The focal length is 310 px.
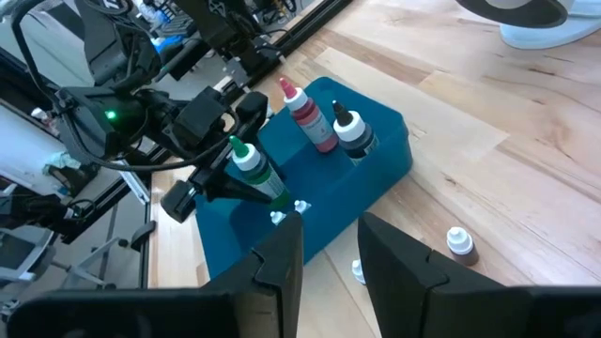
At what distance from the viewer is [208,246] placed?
1.158 ft

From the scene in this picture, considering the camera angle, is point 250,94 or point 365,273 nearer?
point 365,273

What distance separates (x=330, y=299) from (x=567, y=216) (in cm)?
21.1

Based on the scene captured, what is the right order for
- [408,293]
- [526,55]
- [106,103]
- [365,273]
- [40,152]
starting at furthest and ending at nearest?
[40,152] > [526,55] > [106,103] > [365,273] > [408,293]

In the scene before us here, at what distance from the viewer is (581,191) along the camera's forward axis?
240 mm

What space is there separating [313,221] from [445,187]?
13.7 cm

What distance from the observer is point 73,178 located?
347.1 cm

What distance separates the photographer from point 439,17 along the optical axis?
18.85 inches

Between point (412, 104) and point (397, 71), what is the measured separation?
0.276 ft

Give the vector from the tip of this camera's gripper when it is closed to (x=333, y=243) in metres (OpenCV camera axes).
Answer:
(0.025, 0.062, 0.228)

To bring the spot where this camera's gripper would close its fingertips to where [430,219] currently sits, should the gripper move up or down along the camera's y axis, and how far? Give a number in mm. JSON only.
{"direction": "down", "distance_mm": 28}

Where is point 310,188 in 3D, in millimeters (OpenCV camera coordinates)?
(12, 23, 407)

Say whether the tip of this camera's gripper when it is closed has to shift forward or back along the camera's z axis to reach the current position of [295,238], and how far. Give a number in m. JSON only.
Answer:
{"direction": "back", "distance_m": 0.026}

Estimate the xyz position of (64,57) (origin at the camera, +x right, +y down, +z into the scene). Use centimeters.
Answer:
(-289.5, -138.1, 369.0)

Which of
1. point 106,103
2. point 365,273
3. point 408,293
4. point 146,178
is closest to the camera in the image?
point 408,293

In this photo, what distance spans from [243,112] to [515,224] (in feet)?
1.000

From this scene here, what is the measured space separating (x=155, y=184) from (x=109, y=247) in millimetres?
2214

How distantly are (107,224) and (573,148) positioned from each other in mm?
3192

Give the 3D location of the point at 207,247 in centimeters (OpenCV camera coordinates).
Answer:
(-10.7, 8.7, 34.6)

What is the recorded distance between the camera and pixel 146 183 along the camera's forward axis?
707 millimetres

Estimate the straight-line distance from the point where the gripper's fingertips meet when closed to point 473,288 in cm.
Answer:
5.7

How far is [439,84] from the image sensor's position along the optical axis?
1.294 ft

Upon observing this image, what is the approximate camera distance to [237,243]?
0.416m

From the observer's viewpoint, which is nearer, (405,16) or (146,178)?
(405,16)

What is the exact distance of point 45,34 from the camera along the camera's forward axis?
142.44 inches

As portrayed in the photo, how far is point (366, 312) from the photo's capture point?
27.4 cm

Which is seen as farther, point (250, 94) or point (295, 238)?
point (250, 94)
